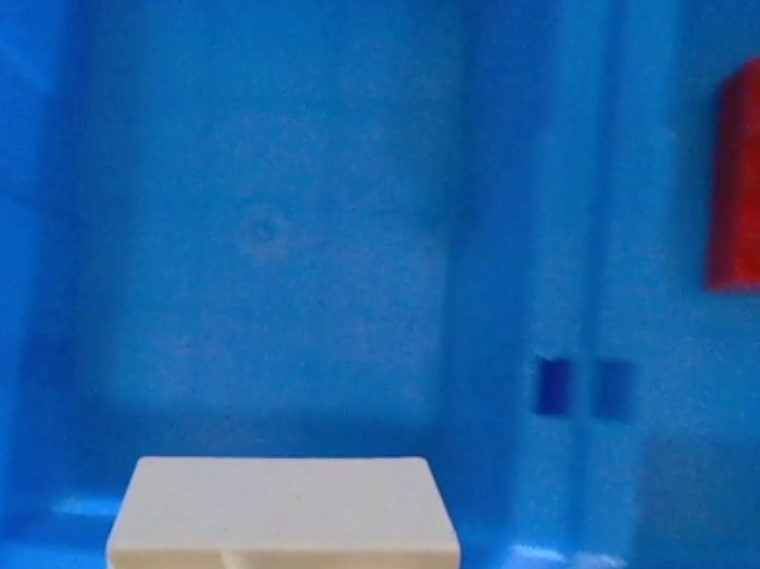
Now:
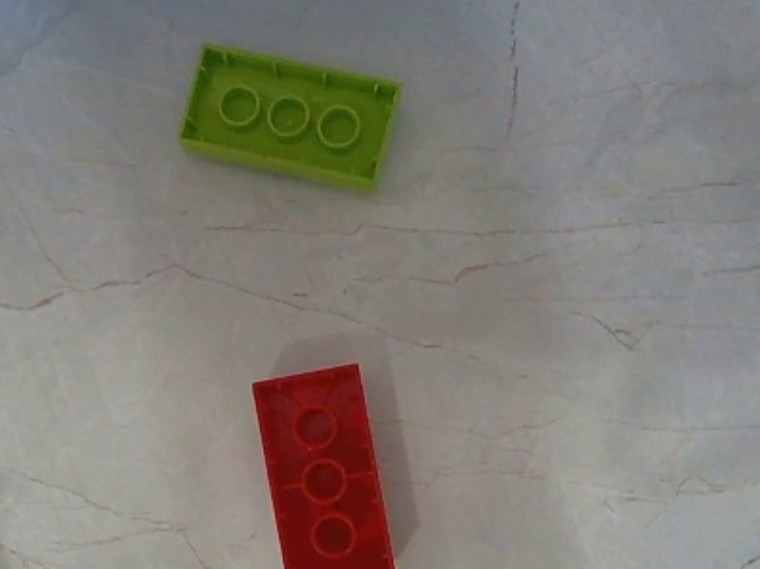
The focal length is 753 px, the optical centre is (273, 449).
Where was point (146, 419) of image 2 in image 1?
out of view
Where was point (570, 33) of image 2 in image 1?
out of view
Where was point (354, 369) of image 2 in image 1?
out of view
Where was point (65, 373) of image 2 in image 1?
out of view
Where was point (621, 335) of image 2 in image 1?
out of view
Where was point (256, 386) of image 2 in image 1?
out of view
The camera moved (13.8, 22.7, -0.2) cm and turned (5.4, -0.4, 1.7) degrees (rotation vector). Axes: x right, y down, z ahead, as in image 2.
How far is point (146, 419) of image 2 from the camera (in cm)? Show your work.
Match in image 1: out of view, so can't triangulate
Estimated depth ≈ 24.7 cm
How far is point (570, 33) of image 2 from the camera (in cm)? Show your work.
Match in image 1: out of view, so can't triangulate
Estimated depth ≈ 23.2 cm
